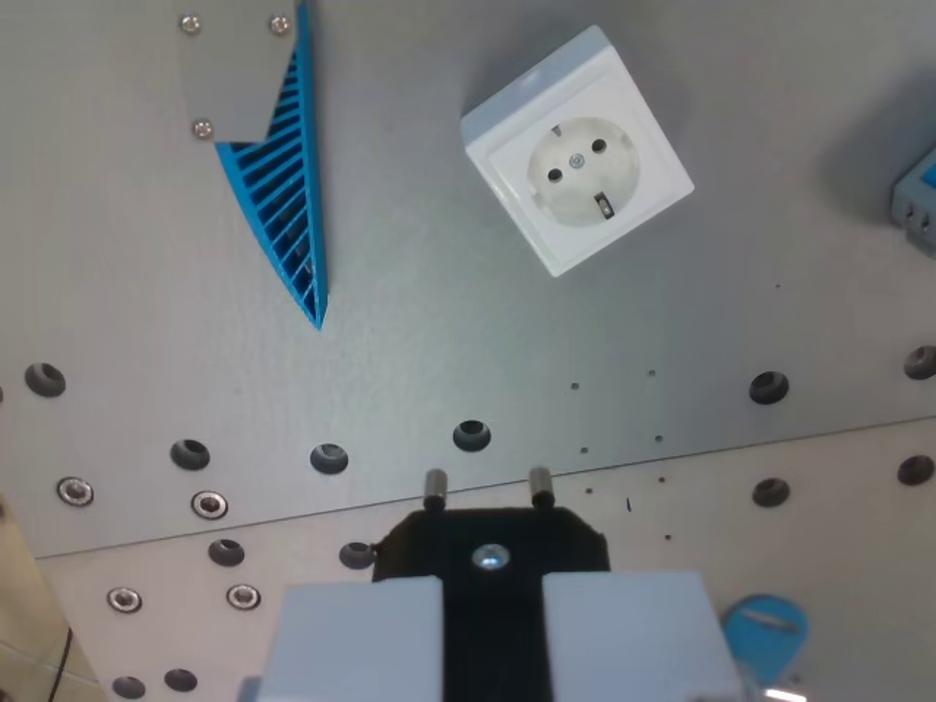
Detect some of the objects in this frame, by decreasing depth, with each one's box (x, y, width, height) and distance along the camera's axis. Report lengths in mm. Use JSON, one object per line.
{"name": "blue plastic part", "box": [722, 595, 87, 92], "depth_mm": 483}
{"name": "metal screw", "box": [227, 584, 33, 26], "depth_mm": 465}
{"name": "metal screw", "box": [107, 586, 35, 27], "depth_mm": 464}
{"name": "gray metal plate", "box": [39, 420, 897, 282], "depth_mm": 452}
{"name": "metal screw", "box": [192, 491, 36, 28], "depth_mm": 437}
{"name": "metal screw", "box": [57, 477, 37, 30], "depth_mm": 432}
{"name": "gray metal plate", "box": [0, 0, 936, 556], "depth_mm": 404}
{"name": "blue plastic part", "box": [216, 3, 112, 326], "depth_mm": 338}
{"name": "white power socket", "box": [461, 26, 234, 250], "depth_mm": 326}
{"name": "metal screw", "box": [192, 120, 22, 20], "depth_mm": 314}
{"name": "metal screw", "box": [269, 15, 23, 22], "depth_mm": 303}
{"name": "metal screw", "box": [178, 13, 22, 24], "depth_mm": 300}

